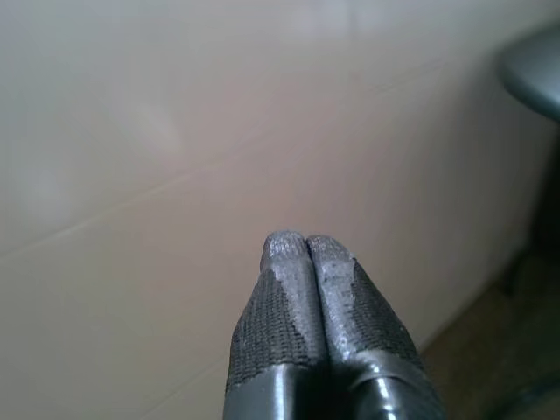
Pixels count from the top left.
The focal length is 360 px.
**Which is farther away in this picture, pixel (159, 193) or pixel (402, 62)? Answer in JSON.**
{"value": "pixel (402, 62)"}

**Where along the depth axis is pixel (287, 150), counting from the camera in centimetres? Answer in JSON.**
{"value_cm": 35.2}

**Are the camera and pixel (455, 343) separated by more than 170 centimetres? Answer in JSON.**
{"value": false}

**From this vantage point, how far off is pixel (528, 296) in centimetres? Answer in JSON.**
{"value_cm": 92.8}

